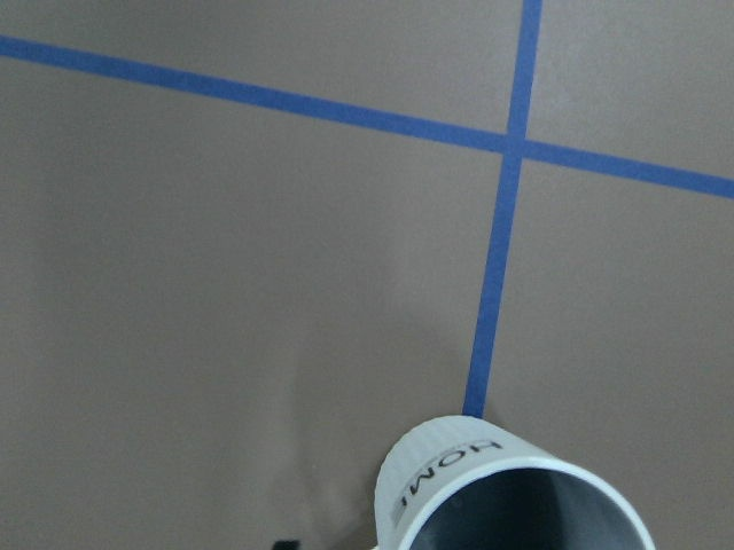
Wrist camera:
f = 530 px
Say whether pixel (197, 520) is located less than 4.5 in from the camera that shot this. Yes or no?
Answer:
no
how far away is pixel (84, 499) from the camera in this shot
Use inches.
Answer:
9.2 in
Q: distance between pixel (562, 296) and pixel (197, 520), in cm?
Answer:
19.8 cm
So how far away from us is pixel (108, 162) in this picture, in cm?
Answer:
24.8 cm
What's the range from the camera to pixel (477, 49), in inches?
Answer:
10.4 in
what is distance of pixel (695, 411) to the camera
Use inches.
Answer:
10.1 in
